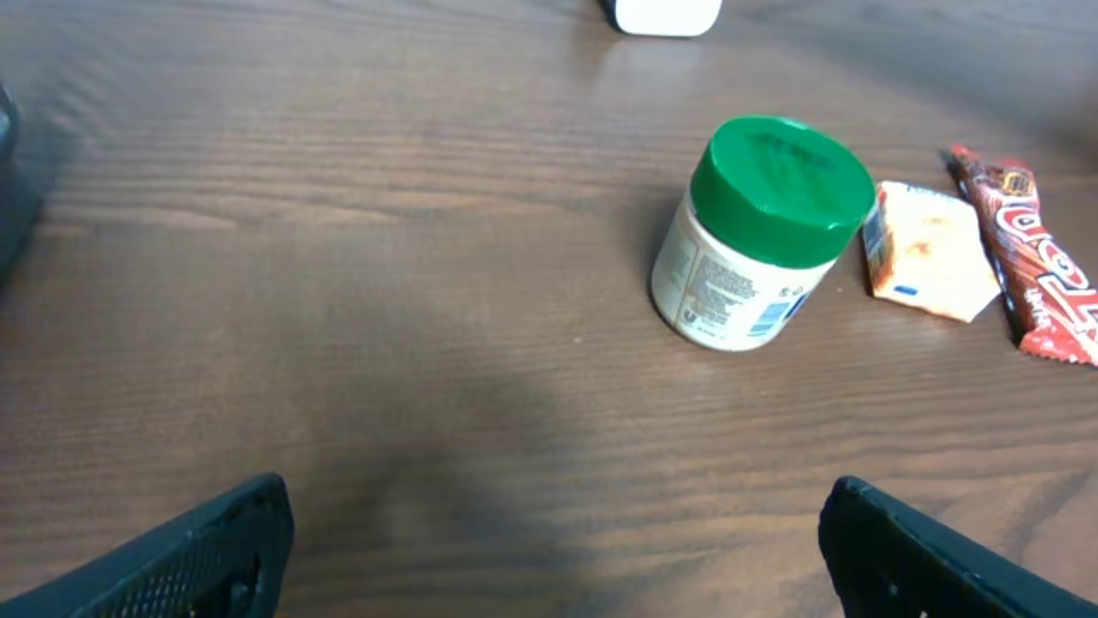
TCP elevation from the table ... 4 inches
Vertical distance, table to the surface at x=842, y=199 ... 3 inches
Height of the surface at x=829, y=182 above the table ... 3 inches
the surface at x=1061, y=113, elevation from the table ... 0 inches
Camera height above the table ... 8 inches
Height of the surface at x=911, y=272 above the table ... 1 inch
